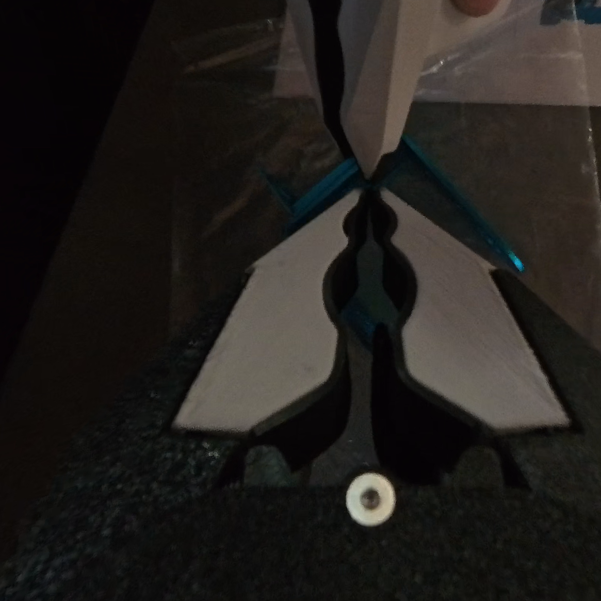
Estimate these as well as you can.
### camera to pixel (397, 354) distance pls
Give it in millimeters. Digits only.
76

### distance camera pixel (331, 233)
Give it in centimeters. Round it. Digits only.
11

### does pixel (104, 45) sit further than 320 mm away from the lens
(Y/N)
N

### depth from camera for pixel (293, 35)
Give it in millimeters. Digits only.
173

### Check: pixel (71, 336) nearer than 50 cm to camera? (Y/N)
Y

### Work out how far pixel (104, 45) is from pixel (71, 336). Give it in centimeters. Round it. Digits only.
14

